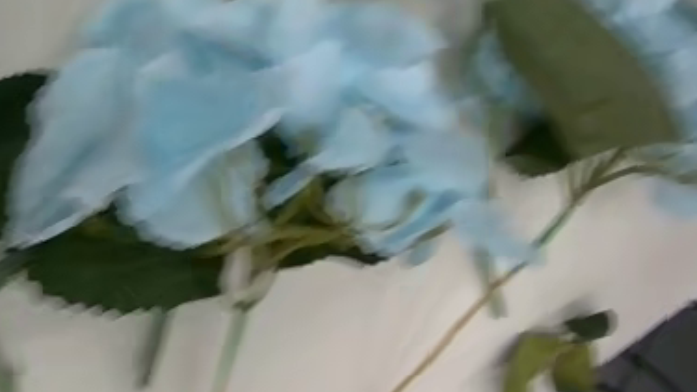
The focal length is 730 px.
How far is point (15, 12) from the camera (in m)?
0.240
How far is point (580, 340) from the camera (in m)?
0.470
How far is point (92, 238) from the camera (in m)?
0.244
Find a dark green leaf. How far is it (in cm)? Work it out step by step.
Location: (593, 90)
Edge pixels: (540, 99), (625, 45)
Span in pixels = √((625 - 540)² + (99 - 45)²) = 101 px
Actual span ≈ 3.7 cm
Distance from the camera = focal length × actual span / span in pixels = 730 × 3.7 / 101 = 26.7 cm
